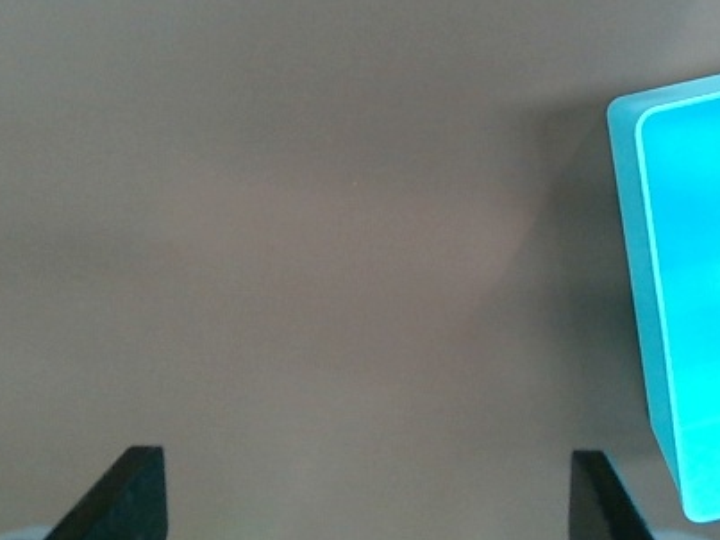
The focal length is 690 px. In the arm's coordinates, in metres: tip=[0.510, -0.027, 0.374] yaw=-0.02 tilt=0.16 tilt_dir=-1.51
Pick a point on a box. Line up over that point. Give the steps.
Box: pixel (653, 320)
Going straight down, the gripper lands at: (393, 155)
Error right in the image ≈ 0.182 m
Error up in the image ≈ -0.108 m
Image right, in the arm's axes = (cos(yaw), sin(yaw)) = (cos(-0.02), sin(-0.02)) = (1.000, -0.020)
Image up, in the arm's axes = (-sin(yaw), cos(yaw)) = (0.020, 1.000)
Move = error right × image right + error up × image up = 0.182 × (1.000, -0.020) + (-0.108) × (0.020, 1.000) = (0.180, -0.112) m
Goal = tip + move = (0.510, -0.027) + (0.180, -0.112) = (0.690, -0.139) m
Length of the move = √(0.180² + (-0.112)²) = 0.212 m
Lined up already (within 0.02 m)? 0.212 ≥ 0.02, so no
